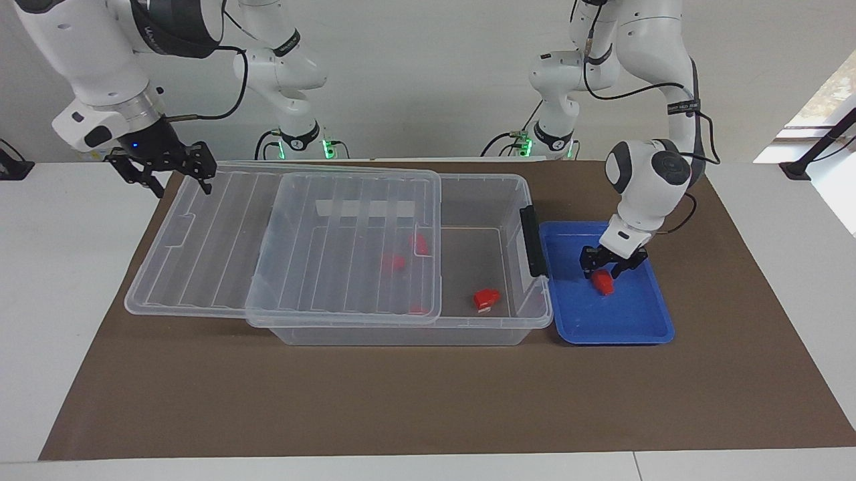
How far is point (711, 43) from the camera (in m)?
1.64
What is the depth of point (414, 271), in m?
0.82
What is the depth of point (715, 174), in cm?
123.6
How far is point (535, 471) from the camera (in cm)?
77.2
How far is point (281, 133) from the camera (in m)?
1.28
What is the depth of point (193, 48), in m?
0.55
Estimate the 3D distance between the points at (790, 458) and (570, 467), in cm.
43.4
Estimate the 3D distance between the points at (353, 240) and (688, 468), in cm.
78.7
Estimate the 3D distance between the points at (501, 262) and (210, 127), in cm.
153.3
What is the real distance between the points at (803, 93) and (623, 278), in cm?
166.2
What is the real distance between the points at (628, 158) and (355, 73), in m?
1.25
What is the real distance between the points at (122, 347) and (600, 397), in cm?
102.8
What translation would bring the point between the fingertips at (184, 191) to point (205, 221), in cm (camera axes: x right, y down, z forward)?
-4.1, 4.7, 14.4
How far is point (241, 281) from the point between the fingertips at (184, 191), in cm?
19.2
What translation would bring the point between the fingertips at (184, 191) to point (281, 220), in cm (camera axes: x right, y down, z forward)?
11.8, 4.5, 14.9
